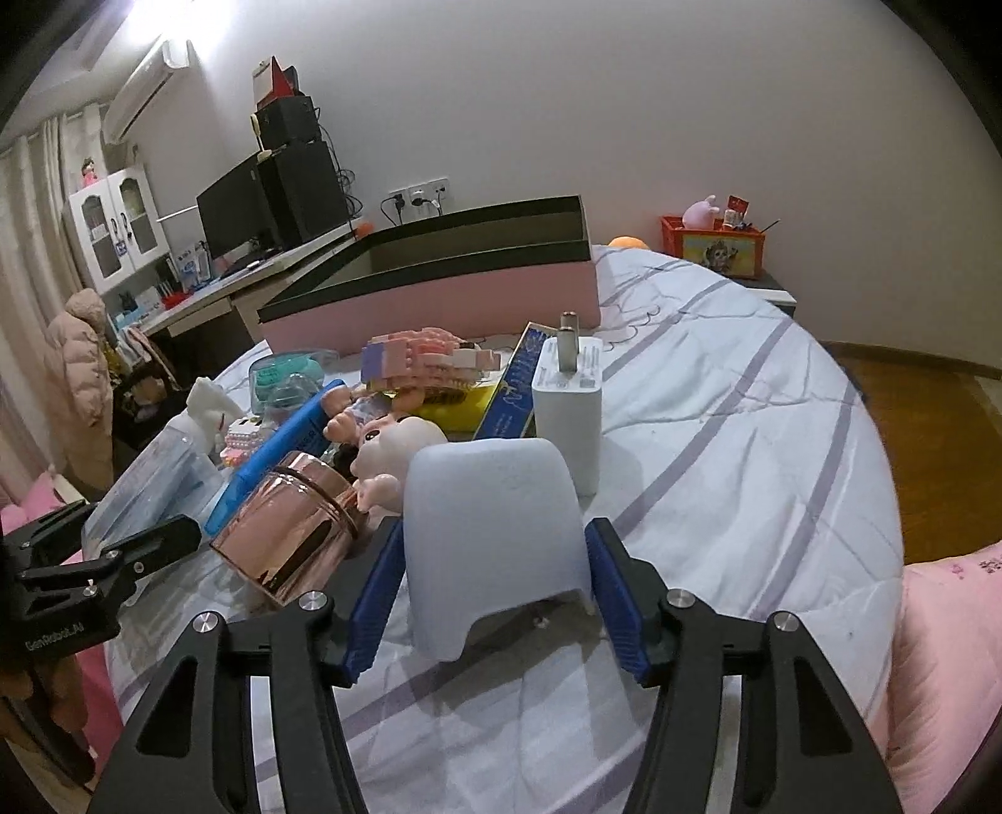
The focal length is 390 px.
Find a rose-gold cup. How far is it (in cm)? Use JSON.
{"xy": [300, 521], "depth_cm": 11.9}
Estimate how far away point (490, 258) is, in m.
0.22
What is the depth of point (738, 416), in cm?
15.1
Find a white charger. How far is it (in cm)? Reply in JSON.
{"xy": [568, 371], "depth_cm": 12.7}
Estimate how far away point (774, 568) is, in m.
0.10
